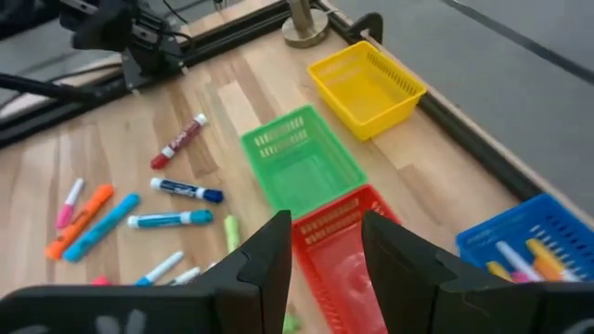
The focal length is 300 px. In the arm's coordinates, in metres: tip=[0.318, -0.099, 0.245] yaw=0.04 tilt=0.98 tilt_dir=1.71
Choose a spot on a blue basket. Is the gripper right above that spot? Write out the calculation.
Blue basket: pixel (539, 219)
Spot straight below the gripper: (341, 324)
Error right in the image ≈ 0.217 m
Error up in the image ≈ 0.091 m
Image right, in the arm's axes = (cos(yaw), sin(yaw)) = (cos(0.04), sin(0.04)) = (0.999, 0.040)
Image up, in the arm's axes = (-sin(yaw), cos(yaw)) = (-0.040, 0.999)
Move = error right × image right + error up × image up = 0.217 × (0.999, 0.040) + 0.091 × (-0.040, 0.999) = (0.213, 0.100) m
New position = tip + move = (0.318, -0.099) + (0.213, 0.100) = (0.531, 0.001) m
Distance to move = √(0.213² + 0.100²) = 0.235 m
Lined up (within 0.02 m)? 0.235 ≥ 0.02, so no
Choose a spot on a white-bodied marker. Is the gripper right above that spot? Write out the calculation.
White-bodied marker: pixel (161, 269)
Spot straight below the gripper: (341, 324)
Error right in the image ≈ -0.220 m
Error up in the image ≈ 0.067 m
Image right, in the arm's axes = (cos(yaw), sin(yaw)) = (cos(0.04), sin(0.04)) = (0.999, 0.040)
Image up, in the arm's axes = (-sin(yaw), cos(yaw)) = (-0.040, 0.999)
Move = error right × image right + error up × image up = -0.220 × (0.999, 0.040) + 0.067 × (-0.040, 0.999) = (-0.222, 0.058) m
New position = tip + move = (0.318, -0.099) + (-0.222, 0.058) = (0.096, -0.041) m
Distance to move = √((-0.222)² + 0.058²) = 0.229 m
Lined up (within 0.02 m)? 0.229 ≥ 0.02, so no
